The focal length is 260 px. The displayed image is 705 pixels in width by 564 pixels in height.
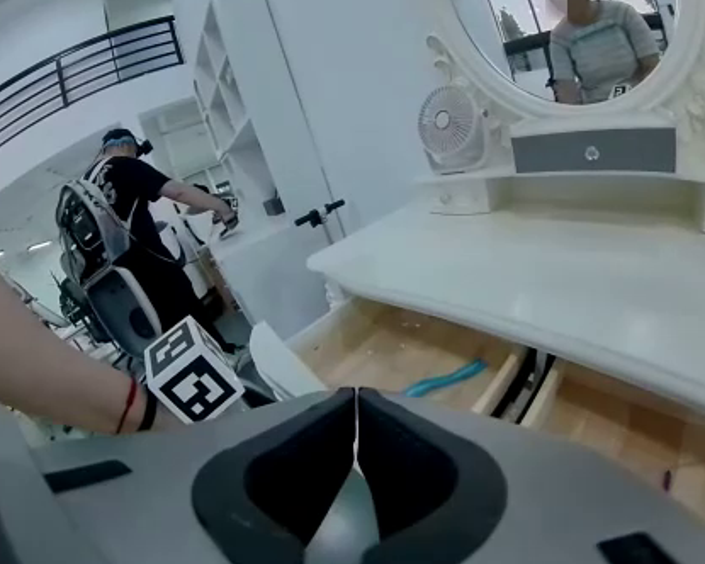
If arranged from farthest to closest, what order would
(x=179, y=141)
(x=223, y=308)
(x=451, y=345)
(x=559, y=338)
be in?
1. (x=179, y=141)
2. (x=223, y=308)
3. (x=451, y=345)
4. (x=559, y=338)

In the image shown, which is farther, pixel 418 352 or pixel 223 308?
pixel 223 308

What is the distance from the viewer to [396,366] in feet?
1.376

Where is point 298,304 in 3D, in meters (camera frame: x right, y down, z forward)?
(-0.265, 0.114, 1.240)

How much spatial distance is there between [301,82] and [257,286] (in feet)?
3.063

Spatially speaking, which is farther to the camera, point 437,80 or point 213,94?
point 213,94

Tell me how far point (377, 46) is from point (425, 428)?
2.957 feet

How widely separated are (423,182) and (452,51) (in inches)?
12.29

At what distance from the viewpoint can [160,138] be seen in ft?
9.249

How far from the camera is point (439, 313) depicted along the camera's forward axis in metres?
0.310

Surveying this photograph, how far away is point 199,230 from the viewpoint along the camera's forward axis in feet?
7.003

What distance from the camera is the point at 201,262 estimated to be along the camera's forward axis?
2.277 meters

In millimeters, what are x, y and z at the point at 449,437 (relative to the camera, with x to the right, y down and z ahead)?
(28, 46, 67)

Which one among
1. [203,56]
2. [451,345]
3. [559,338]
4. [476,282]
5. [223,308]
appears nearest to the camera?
[559,338]

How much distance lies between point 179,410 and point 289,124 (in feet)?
3.800

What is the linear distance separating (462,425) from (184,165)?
4301 mm

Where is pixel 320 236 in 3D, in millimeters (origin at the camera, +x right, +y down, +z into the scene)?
(-151, -209, 1174)

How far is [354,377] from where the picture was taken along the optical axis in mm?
426

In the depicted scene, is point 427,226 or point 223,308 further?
point 223,308

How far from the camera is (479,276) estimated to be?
0.325 metres

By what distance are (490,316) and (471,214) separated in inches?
13.18

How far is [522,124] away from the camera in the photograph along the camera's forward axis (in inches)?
13.35

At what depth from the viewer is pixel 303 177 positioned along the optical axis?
3.647 feet
